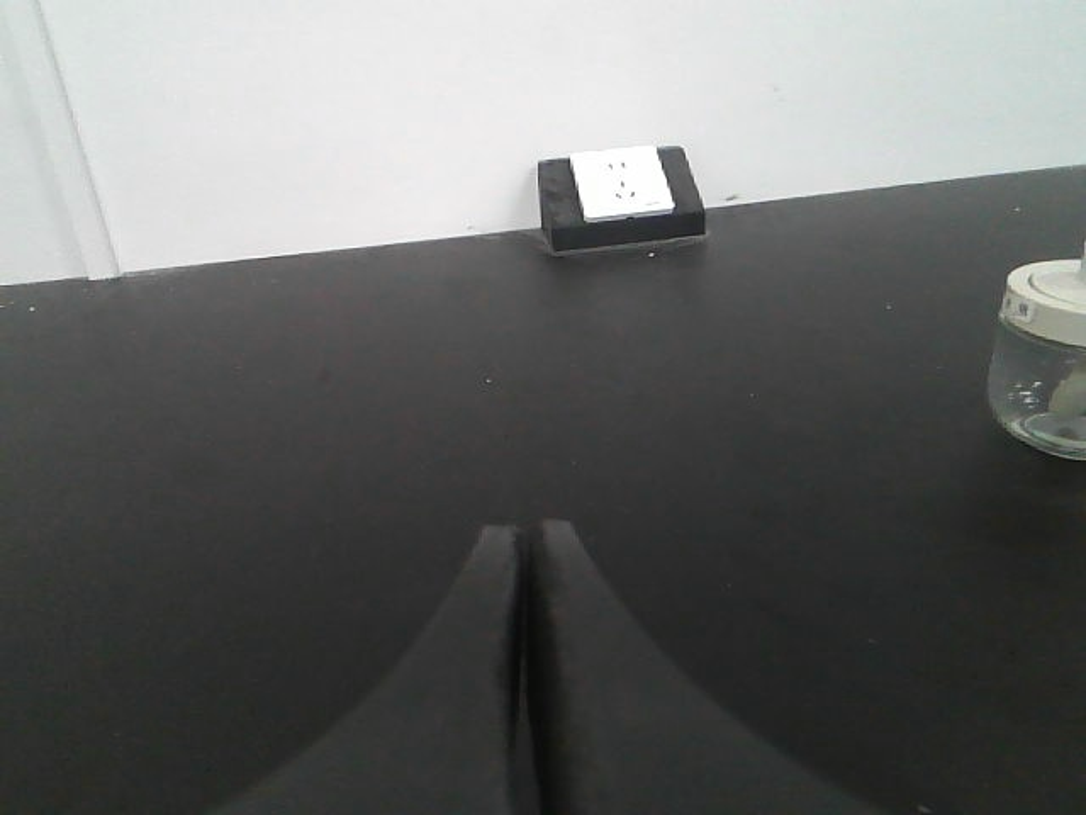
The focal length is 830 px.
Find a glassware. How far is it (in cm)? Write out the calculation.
Pixel: (1047, 357)
Edges: (1036, 262), (1036, 449)
Size in pixels = 449 - 262 = 187 px
Actual size: about 9.1 cm
Distance from the camera = focal length * actual size / size in pixels = 830 * 9.1 / 187 = 40.4 cm
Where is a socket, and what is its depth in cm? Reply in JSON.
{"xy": [623, 194], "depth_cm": 78.7}
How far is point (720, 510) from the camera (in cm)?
39.8
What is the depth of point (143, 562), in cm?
39.7
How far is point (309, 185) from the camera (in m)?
0.822
